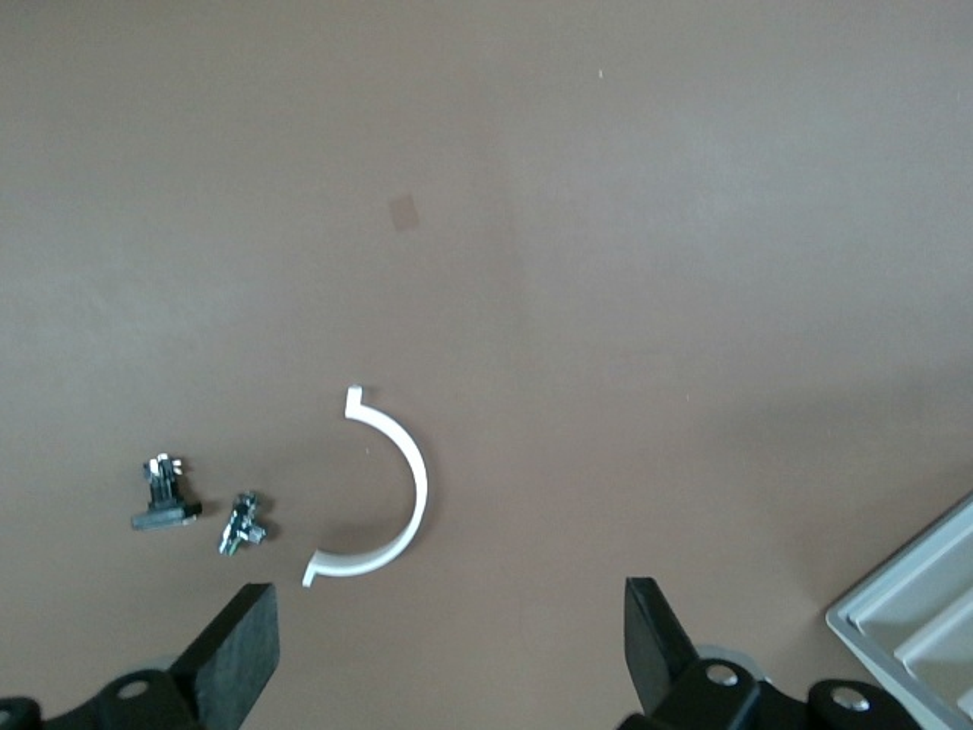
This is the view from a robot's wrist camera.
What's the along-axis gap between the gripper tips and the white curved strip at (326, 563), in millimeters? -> 383 mm
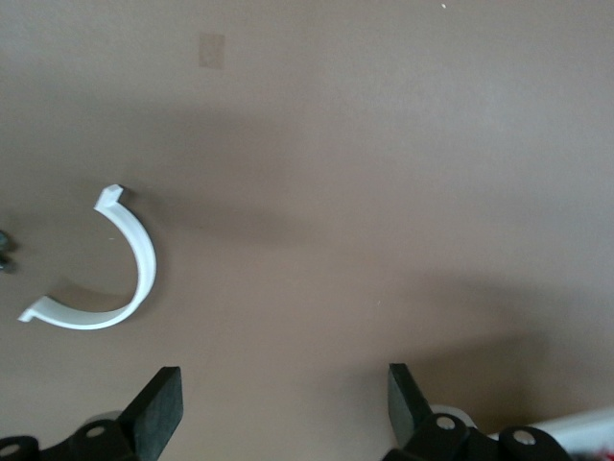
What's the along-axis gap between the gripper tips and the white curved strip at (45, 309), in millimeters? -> 252 mm
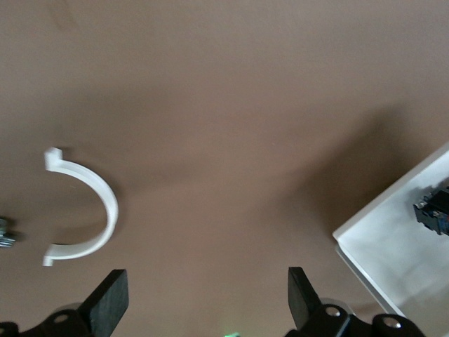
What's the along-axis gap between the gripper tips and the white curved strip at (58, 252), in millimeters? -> 255 mm
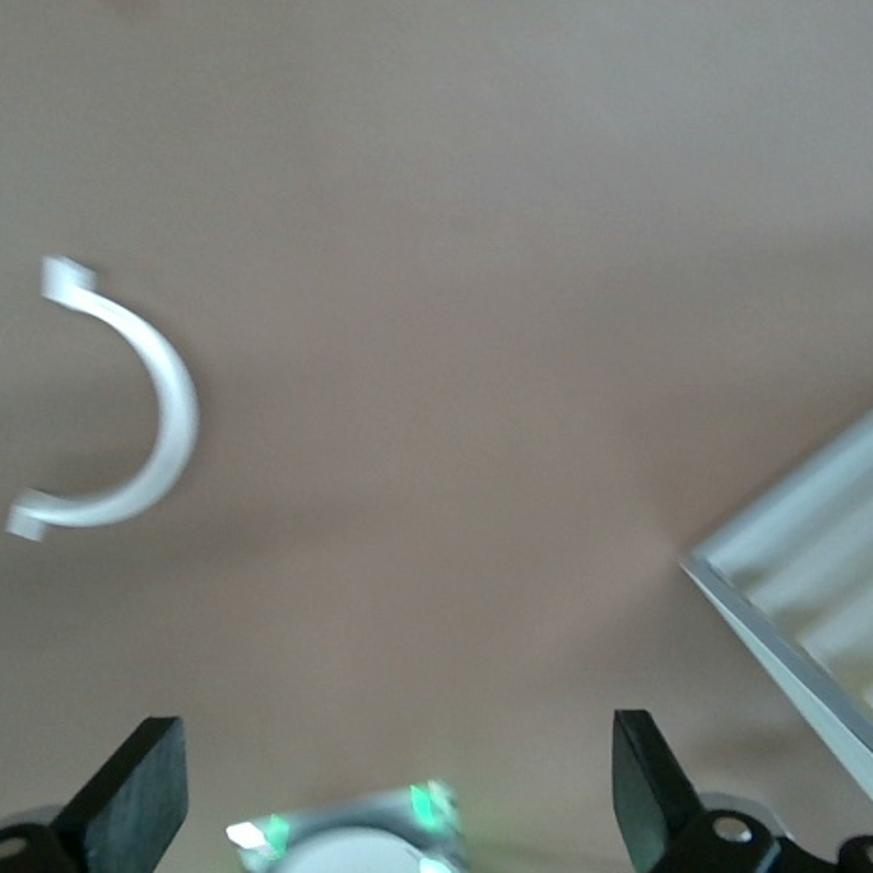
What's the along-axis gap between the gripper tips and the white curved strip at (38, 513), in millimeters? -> 341 mm
